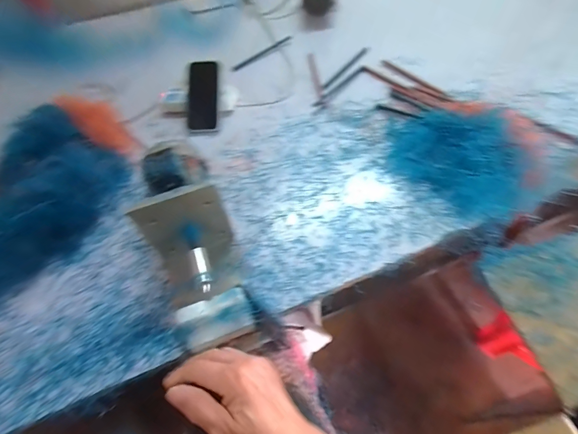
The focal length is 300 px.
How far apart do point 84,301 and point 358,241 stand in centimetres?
42.4

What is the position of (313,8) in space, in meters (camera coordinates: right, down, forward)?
(0.071, -0.603, 0.879)

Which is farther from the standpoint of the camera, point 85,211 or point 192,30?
point 192,30

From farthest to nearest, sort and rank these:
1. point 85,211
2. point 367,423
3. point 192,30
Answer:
1. point 192,30
2. point 367,423
3. point 85,211

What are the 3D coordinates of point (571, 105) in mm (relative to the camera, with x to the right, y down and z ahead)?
(579, -228, 623)

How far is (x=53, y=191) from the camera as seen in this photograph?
1.595 ft

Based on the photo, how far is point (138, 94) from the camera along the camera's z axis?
1001mm

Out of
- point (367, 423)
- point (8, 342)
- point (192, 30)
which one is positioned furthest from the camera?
point (192, 30)

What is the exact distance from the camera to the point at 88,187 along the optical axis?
0.519 m

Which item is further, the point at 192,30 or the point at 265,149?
the point at 192,30

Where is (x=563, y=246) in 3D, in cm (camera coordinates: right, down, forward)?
(41.2, 4.3, 45.5)

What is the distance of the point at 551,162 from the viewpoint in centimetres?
51.5

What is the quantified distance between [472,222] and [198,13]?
3.646 ft

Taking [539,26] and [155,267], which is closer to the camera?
[155,267]

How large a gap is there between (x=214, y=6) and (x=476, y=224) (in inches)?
45.30

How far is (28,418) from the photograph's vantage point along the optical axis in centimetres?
36.8

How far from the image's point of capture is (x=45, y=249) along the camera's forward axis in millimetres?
503

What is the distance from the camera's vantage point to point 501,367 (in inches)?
40.06

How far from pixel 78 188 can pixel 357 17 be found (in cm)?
93.3

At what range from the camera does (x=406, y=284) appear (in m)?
1.133

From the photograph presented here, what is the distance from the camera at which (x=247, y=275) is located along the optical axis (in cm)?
45.3

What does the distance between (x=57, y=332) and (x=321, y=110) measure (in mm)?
617

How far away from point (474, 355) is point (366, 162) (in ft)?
3.019
